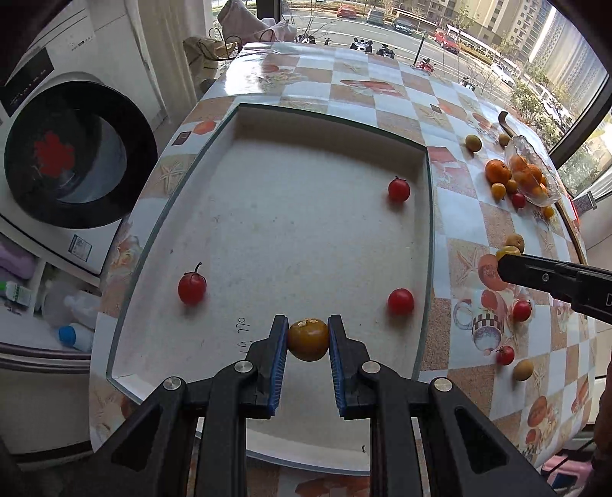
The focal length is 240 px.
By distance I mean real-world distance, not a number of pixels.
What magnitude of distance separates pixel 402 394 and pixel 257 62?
1.655 feet

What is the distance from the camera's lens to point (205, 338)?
6.26 inches

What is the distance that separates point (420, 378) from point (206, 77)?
1.14 meters

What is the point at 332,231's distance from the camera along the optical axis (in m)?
0.20

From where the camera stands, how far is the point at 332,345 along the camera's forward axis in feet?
0.33

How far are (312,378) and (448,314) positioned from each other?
0.13m

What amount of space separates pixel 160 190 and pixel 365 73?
389mm

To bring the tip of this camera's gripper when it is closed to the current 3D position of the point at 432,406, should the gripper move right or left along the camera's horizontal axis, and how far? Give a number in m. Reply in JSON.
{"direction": "right", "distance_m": 0.041}

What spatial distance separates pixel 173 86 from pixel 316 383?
1.17 meters

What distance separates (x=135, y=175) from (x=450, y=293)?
2.215 feet

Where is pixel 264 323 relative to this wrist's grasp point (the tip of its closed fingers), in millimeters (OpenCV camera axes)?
(-32, 11, 36)

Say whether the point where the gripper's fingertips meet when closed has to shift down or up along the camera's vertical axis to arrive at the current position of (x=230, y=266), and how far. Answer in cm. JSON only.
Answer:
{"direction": "up", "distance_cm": 3.1}

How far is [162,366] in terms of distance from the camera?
0.15 meters

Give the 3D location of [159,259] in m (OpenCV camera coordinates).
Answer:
(-0.123, -0.002, 0.167)

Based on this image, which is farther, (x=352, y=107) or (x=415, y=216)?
(x=352, y=107)

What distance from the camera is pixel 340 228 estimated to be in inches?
7.77

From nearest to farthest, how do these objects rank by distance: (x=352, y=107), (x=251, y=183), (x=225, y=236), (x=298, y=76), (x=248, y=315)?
1. (x=248, y=315)
2. (x=225, y=236)
3. (x=251, y=183)
4. (x=352, y=107)
5. (x=298, y=76)

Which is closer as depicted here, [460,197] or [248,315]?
[248,315]

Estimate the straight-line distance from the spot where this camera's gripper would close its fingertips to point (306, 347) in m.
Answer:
0.02

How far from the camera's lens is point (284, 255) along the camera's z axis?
18.6cm

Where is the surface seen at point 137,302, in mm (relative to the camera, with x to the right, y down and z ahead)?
(-132, 32, 146)

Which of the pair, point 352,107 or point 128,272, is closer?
point 128,272

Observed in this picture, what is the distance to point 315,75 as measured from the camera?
30.1 centimetres

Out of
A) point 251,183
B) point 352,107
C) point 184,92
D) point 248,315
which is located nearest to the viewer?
point 248,315

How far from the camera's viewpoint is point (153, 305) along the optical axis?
0.16m

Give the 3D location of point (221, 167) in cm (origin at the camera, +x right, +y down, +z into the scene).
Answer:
(-8.9, -9.6, 21.6)

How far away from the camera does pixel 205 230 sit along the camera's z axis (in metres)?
0.19
